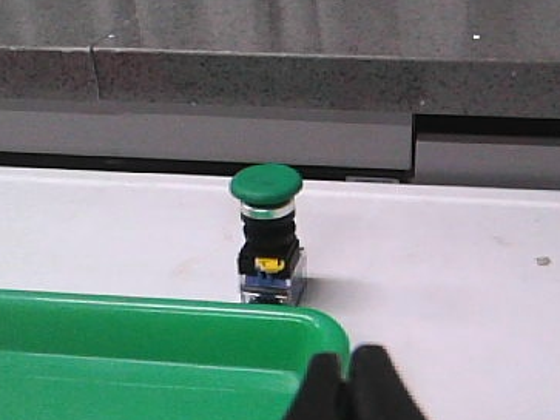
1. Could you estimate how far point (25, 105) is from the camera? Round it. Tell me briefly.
Relative to the camera, point (25, 105) sits at a depth of 0.58 m.
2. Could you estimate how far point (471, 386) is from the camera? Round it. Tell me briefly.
Relative to the camera, point (471, 386) sits at a depth of 0.36 m.
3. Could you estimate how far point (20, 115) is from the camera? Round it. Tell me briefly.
Relative to the camera, point (20, 115) sits at a depth of 0.59 m.
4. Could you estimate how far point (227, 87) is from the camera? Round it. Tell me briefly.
Relative to the camera, point (227, 87) sits at a depth of 0.53 m.
